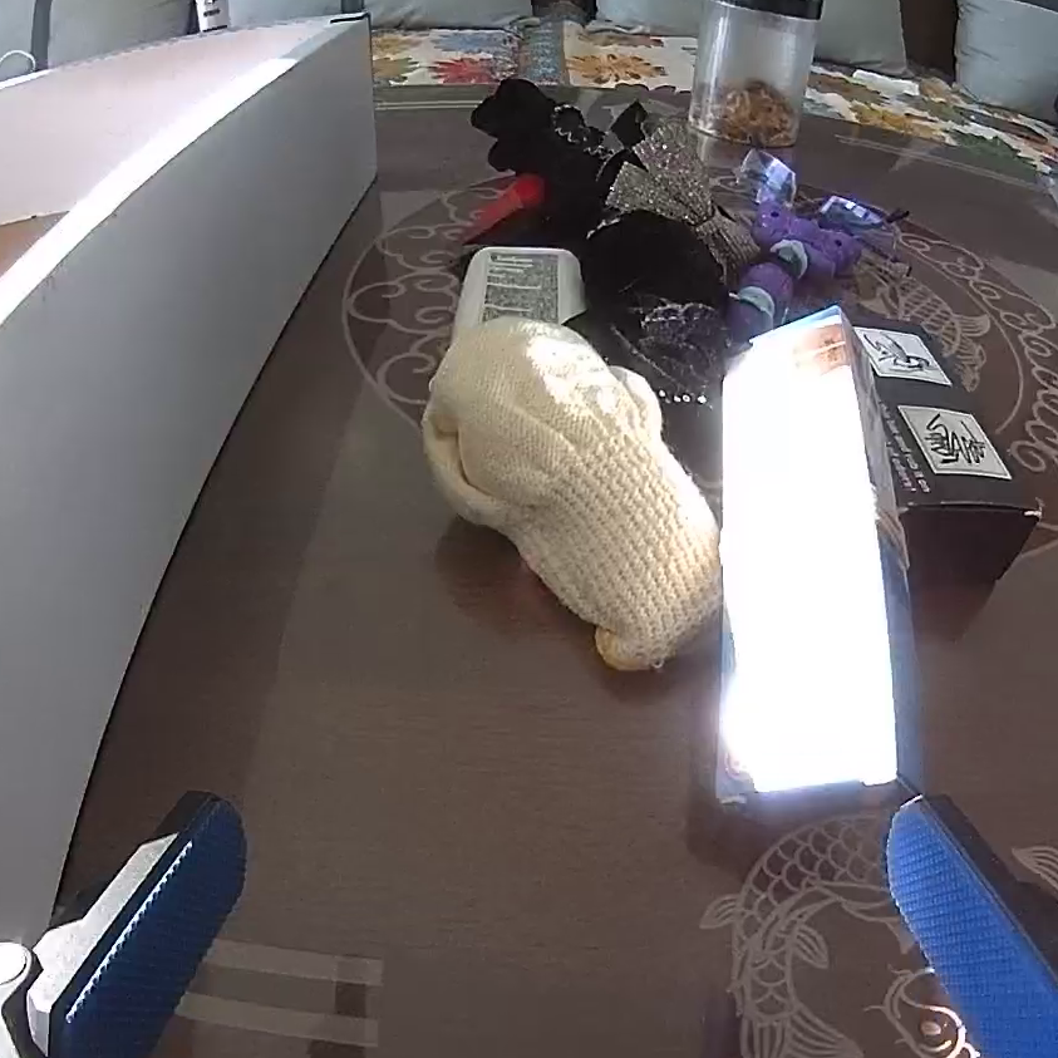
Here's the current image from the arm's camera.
Operator: In a horizontally flipped copy of this photo, is the white tube @ x=517, y=290 to the right or left of the purple plush toy @ x=800, y=256?
Robot: right
Operator: From the camera's angle, does the white tube @ x=517, y=290 head right if it's pushed away from the purple plush toy @ x=800, y=256?
Robot: no
Operator: Hit the black box @ x=950, y=470 sideways toward the farthest side edge of the frame. Which way is that, left or right?
Robot: left
Operator: Would the long blue-and-white box @ x=806, y=576 be in the half of this photo touching the neighbouring image if the neighbour went on the left?
Robot: no
